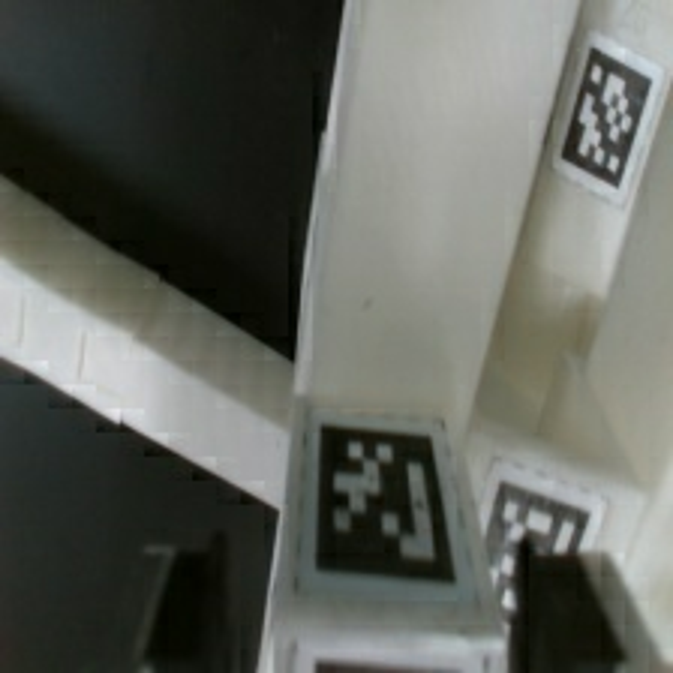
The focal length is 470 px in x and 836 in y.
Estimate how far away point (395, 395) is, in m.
0.089
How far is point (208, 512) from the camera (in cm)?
21.8
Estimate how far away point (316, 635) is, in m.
0.065
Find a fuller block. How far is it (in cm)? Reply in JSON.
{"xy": [383, 563], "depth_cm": 7.1}
